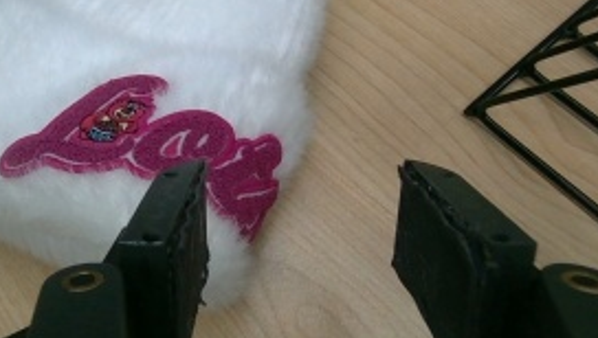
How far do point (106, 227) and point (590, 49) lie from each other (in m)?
0.203

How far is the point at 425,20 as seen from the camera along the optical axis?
21.3 cm

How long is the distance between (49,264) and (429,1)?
19.0 centimetres

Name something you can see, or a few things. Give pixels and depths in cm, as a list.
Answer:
- logo (139, 139): 13.0 cm

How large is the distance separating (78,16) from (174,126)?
7.0cm

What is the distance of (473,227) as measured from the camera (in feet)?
0.247

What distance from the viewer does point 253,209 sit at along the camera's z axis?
0.139 m

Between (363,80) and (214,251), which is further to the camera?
(363,80)

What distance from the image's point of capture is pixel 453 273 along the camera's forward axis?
0.078 metres

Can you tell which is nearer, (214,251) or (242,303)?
(214,251)

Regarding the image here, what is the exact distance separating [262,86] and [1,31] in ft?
0.300

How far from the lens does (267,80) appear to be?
0.499ft

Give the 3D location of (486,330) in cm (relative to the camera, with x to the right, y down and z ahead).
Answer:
(2.7, 2.4, 7.2)

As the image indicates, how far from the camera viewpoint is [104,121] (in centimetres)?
13.3

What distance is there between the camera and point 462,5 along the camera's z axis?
0.218 meters

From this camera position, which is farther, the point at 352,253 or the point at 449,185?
the point at 352,253

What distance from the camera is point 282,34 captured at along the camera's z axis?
0.168 meters

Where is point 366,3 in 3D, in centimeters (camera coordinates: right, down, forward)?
(2.9, -7.4, 21.5)
